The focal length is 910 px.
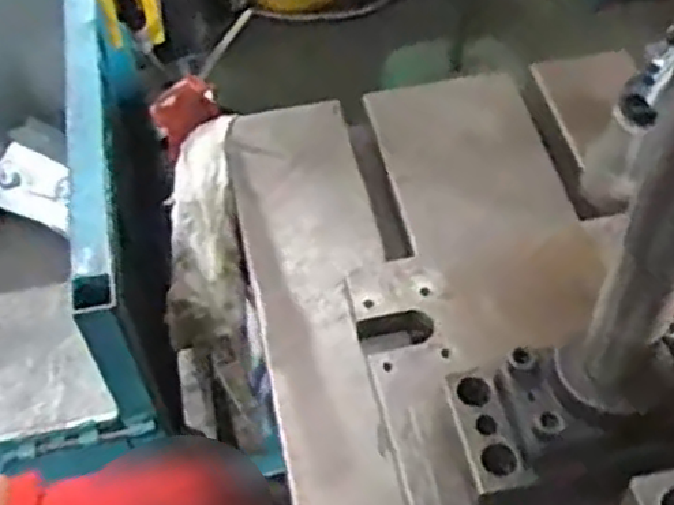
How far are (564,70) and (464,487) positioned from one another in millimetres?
489

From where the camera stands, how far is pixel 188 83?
0.854 metres

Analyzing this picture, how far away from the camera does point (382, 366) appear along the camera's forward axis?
2.202 ft

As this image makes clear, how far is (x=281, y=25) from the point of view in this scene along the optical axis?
273.6cm

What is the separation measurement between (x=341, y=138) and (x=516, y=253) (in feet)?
0.657

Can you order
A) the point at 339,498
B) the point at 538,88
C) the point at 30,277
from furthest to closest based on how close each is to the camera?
the point at 30,277, the point at 538,88, the point at 339,498

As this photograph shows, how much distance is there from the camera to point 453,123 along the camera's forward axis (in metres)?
0.833

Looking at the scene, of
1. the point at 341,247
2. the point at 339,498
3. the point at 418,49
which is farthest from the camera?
the point at 418,49

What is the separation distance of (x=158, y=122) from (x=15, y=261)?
21.00 inches

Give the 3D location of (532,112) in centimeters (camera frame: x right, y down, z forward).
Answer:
(18.2, -13.0, 85.3)

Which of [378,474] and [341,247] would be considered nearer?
[378,474]

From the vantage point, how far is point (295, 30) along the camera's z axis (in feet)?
9.223

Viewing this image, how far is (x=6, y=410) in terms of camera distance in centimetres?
117.2

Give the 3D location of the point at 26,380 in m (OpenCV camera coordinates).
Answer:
(-0.402, 0.165, 1.174)

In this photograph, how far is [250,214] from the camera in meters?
0.847

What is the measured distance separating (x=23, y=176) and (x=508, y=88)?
77.5 centimetres

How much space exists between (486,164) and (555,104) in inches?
3.40

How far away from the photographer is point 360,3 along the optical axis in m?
2.874

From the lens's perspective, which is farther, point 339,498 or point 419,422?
point 339,498

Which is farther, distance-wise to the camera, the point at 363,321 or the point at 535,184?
the point at 535,184

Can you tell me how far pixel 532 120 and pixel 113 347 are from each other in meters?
0.443

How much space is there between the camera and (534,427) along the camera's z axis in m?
0.442

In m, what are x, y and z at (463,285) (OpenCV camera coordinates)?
(0.099, 0.026, 0.712)
